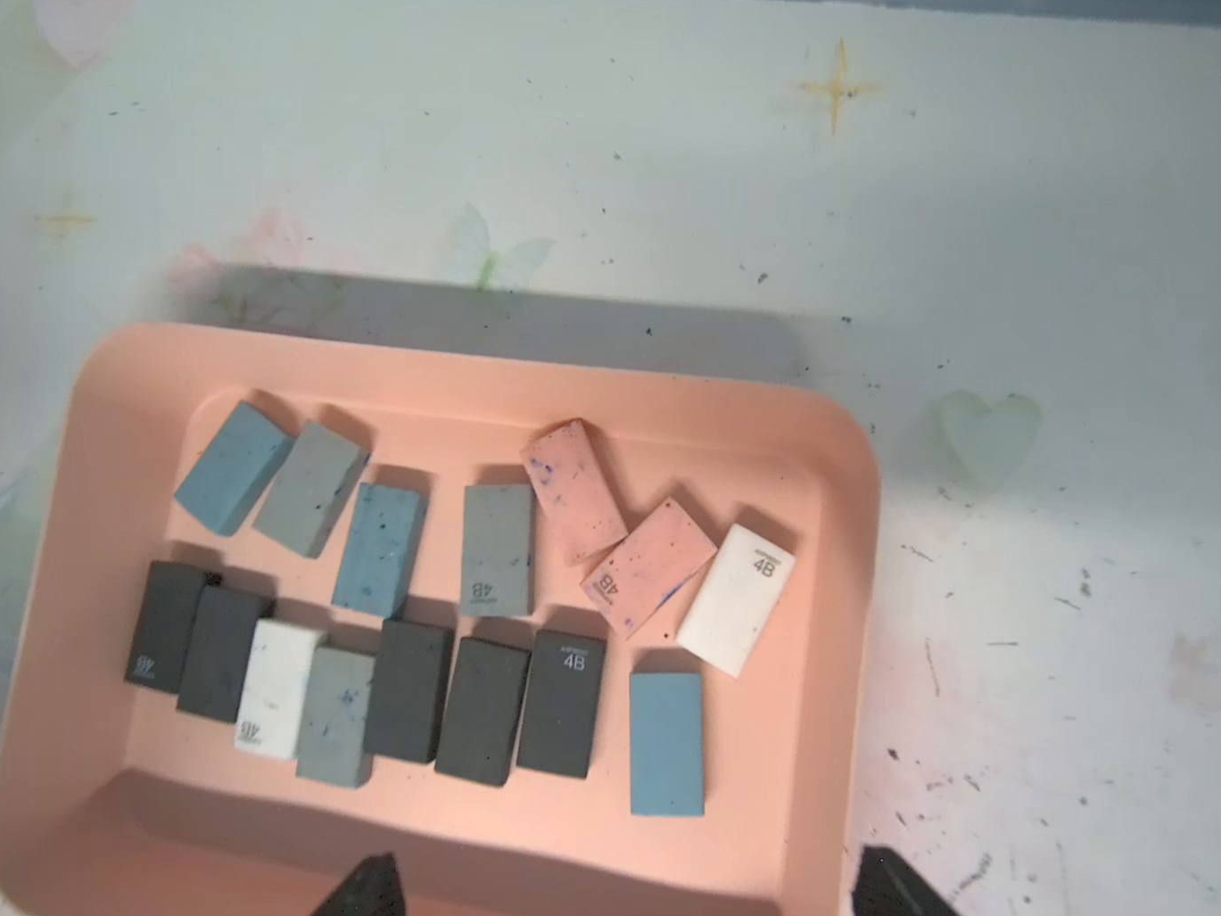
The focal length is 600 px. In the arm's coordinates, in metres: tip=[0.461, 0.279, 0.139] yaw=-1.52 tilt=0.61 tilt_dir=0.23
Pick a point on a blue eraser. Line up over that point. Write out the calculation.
Blue eraser: at (667, 743)
Where the gripper would land: (652, 738)
Gap right in the image: about 0.005 m
Gap up in the image: about -0.001 m
Image right, in the arm's axes = (cos(yaw), sin(yaw)) = (cos(-1.52), sin(-1.52)) = (0.051, -0.999)
Image up, in the arm's axes = (-sin(yaw), cos(yaw)) = (0.999, 0.051)
Move = gap right * image right + gap up * image up = 0.005 * (0.051, -0.999) + (-0.001) * (0.999, 0.051) = (-0.001, -0.005) m
New position = tip + move = (0.461, 0.279) + (-0.001, -0.005) = (0.460, 0.274) m
Length of the move = sqrt((-0.001)^2 + (-0.005)^2) = 0.005 m
Lined up before moving (within 0.02 m)? 0.005 < 0.02, so yes
